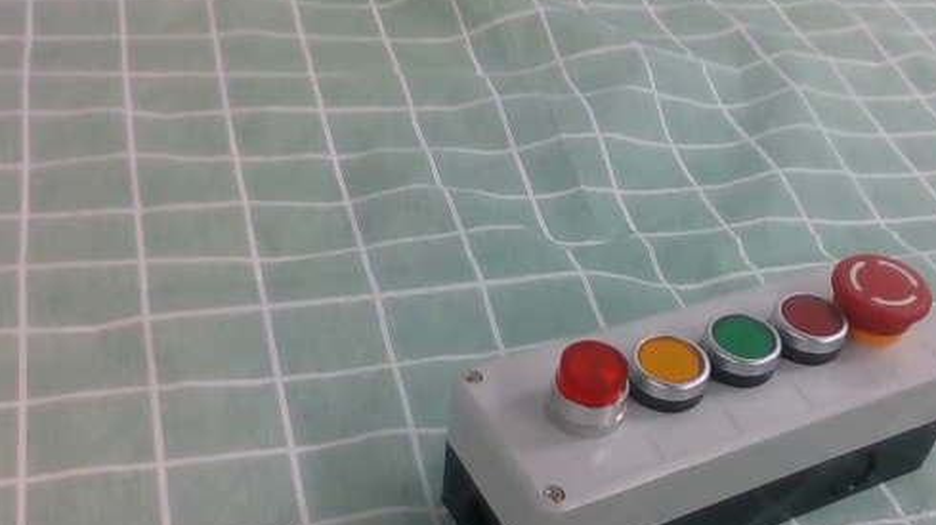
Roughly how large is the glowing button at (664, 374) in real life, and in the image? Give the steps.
Real size ≈ 2.8 cm
Opposite edges: (631, 374), (709, 374)
Size in the image = 709 − 631 = 78 px
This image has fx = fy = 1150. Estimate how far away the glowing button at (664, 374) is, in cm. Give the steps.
Depth = focal length × real size ÷ size in the image = 1150 × 2.8 ÷ 78 = 41.3 cm
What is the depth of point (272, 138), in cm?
58.7
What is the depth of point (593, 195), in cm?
59.5
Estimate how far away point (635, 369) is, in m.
0.40
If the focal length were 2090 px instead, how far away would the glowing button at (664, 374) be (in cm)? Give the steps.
Depth = focal length × real size ÷ size in the image = 2090 × 2.8 ÷ 78 = 75.0 cm
